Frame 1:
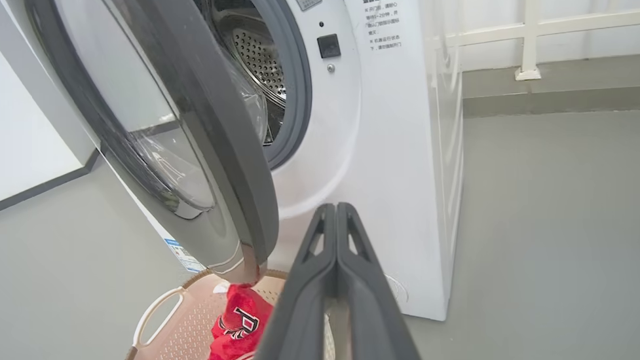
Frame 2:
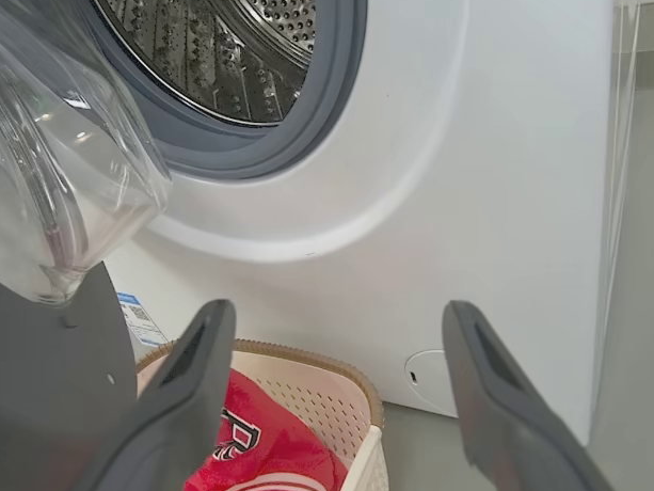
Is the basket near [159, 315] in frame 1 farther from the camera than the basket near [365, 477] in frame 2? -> Yes
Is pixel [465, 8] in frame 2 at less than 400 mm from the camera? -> Yes
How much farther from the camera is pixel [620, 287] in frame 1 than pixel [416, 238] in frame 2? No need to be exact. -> 107 mm
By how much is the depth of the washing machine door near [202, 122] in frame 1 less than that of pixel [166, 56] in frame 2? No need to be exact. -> 380 mm
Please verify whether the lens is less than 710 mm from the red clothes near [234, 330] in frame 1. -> Yes
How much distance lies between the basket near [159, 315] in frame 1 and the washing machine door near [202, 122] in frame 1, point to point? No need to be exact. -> Approximately 451 mm
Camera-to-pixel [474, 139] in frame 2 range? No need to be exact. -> Approximately 291 mm
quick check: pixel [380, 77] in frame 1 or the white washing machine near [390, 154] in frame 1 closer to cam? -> Pixel [380, 77] in frame 1
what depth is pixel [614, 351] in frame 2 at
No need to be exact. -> Approximately 513 mm
